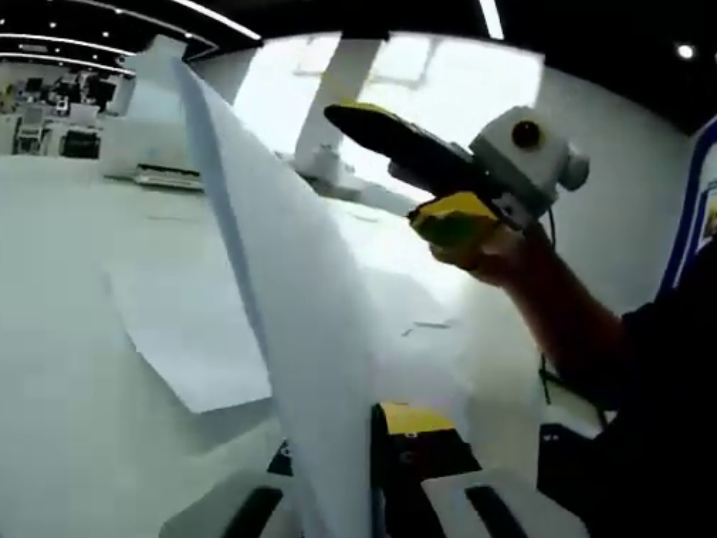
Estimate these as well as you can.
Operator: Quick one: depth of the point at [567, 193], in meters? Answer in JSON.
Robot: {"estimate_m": 1.966}
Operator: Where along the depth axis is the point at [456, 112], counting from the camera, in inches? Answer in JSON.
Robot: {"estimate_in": 94.2}
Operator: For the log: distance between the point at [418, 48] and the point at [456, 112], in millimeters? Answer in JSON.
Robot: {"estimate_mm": 936}
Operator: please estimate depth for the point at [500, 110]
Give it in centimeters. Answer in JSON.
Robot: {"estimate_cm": 218.5}
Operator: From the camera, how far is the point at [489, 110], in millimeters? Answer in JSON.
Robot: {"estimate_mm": 2240}
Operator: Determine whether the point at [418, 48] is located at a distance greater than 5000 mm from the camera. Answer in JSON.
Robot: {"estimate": false}
